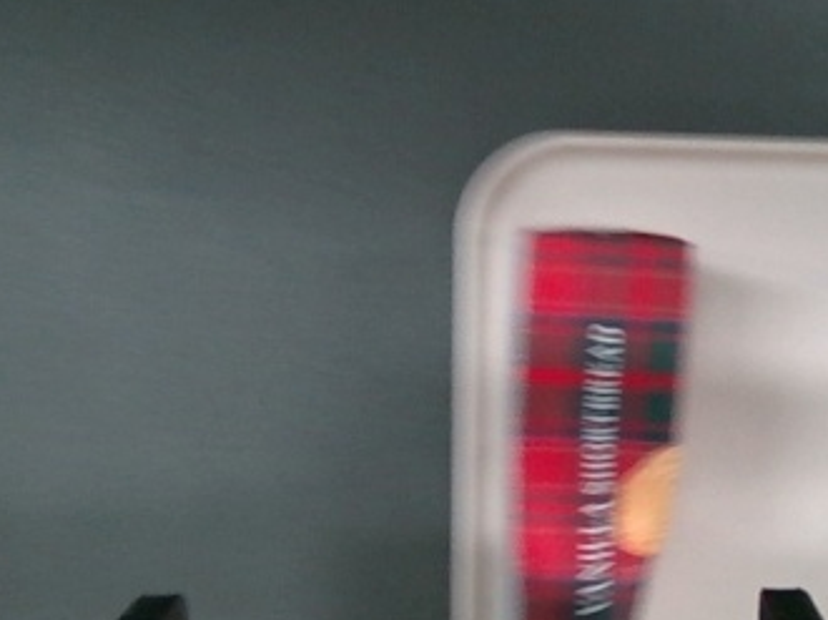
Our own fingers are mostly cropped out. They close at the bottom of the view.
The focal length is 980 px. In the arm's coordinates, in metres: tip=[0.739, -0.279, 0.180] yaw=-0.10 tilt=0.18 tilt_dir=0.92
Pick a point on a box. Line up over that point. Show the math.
Box: at (598, 500)
Spot straight below the gripper: (454, 434)
Gap right in the picture ≈ 0.032 m
Gap up in the picture ≈ 0.001 m
Picture right, in the arm's axes = (cos(yaw), sin(yaw)) = (cos(-0.10), sin(-0.10)) = (0.995, -0.100)
Picture up, in the arm's axes = (-sin(yaw), cos(yaw)) = (0.100, 0.995)
Move = gap right × picture right + gap up × picture up = 0.032 × (0.995, -0.100) + 0.001 × (0.100, 0.995) = (0.032, -0.002) m
New position = tip + move = (0.739, -0.279) + (0.032, -0.002) = (0.771, -0.281) m
Distance to move = √(0.032² + (-0.002)²) = 0.032 m
Lined up before moving (within 0.02 m)? 0.032 ≥ 0.02, so no
